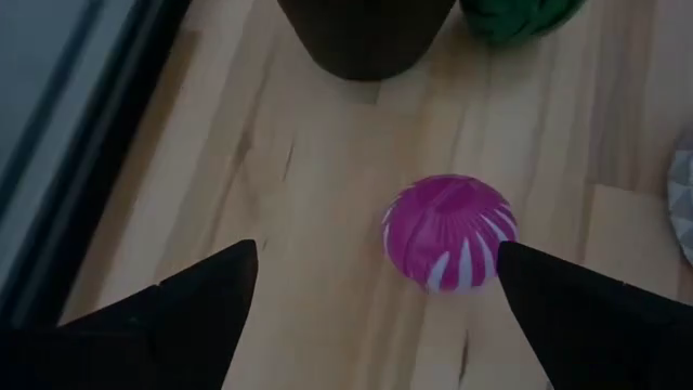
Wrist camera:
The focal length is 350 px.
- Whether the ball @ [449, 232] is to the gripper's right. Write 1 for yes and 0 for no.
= 1
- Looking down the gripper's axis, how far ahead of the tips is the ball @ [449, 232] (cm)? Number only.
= 2.5
